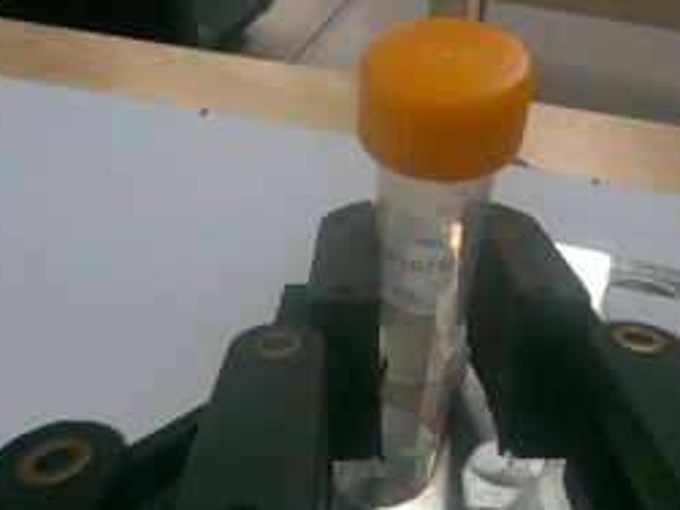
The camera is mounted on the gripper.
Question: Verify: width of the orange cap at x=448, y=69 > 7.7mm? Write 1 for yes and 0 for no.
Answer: 1

